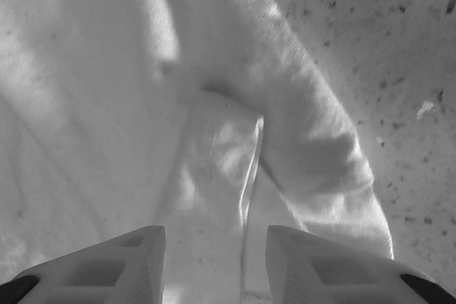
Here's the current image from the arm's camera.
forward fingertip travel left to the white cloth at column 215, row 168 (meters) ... 0.038
